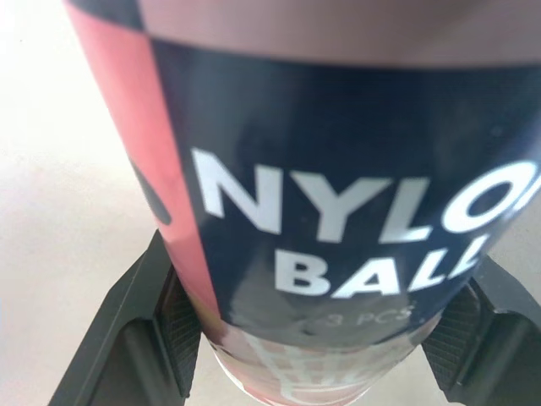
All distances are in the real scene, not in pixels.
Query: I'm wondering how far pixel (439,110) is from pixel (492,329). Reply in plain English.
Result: The distance of pixel (492,329) from pixel (439,110) is about 0.044 m.
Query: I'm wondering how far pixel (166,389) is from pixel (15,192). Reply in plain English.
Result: The distance of pixel (15,192) from pixel (166,389) is about 0.127 m.
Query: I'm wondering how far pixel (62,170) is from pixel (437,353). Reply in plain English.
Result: The distance of pixel (437,353) from pixel (62,170) is about 0.153 m.
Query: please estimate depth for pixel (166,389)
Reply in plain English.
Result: Looking through the camera, pixel (166,389) is about 0.063 m away.
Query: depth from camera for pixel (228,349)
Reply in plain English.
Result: Relative to the camera, pixel (228,349) sits at a depth of 0.067 m.
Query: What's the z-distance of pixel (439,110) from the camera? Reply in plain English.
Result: Pixel (439,110) has a depth from the camera of 0.035 m.
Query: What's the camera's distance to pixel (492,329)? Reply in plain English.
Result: In this image, the depth of pixel (492,329) is roughly 0.057 m.
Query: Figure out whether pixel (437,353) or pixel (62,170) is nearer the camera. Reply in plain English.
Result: Comparing how far pixel (62,170) and pixel (437,353) are from the camera, the nearer is pixel (437,353).
